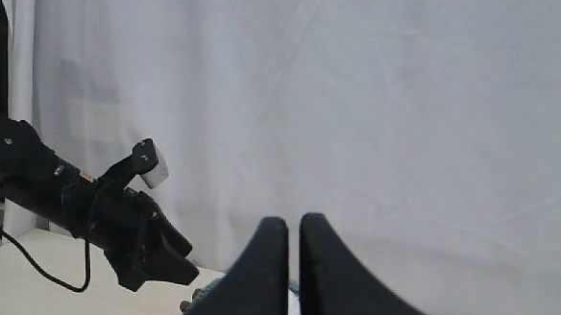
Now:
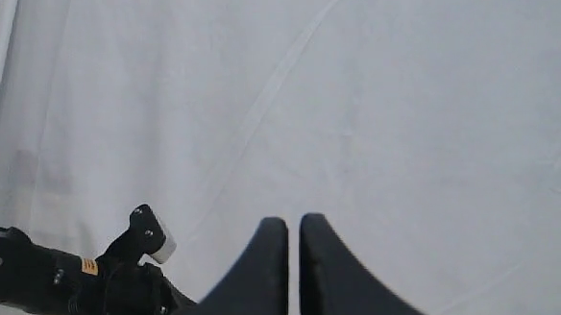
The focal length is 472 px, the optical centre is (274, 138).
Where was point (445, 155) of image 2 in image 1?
[524, 53]
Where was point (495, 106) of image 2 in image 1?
out of view
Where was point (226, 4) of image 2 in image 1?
out of view
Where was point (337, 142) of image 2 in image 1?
[397, 42]
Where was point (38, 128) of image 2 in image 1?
[79, 37]
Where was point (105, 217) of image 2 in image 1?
[155, 127]
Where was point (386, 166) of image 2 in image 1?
[453, 68]
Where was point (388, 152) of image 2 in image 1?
[456, 52]
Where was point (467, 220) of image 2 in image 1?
[543, 126]
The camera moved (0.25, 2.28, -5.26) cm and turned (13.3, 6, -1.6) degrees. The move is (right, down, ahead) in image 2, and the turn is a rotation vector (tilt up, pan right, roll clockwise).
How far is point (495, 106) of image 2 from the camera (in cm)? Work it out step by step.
Match in image 1: out of view, so can't triangulate
Estimated depth ≈ 69.6 cm
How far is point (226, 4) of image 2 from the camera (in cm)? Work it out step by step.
Match in image 1: out of view, so can't triangulate
Estimated depth ≈ 78.7 cm
